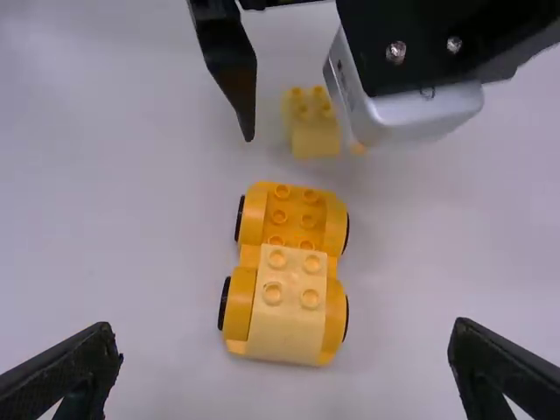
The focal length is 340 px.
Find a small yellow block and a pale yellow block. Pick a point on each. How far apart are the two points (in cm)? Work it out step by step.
Small yellow block: at (313, 136), depth ≈ 22.8 cm
Pale yellow block: at (291, 302), depth ≈ 15.0 cm
Offset in the image plane ≈ 9.2 cm
Depth offset = 22.8 - 15.0 = 7.8 cm
Total distance = √(offset in the image plane² + depth offset²) = √(9.2² + 7.8²) = 12.1 cm
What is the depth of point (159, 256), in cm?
19.2
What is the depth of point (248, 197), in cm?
18.2
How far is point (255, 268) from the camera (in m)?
0.17
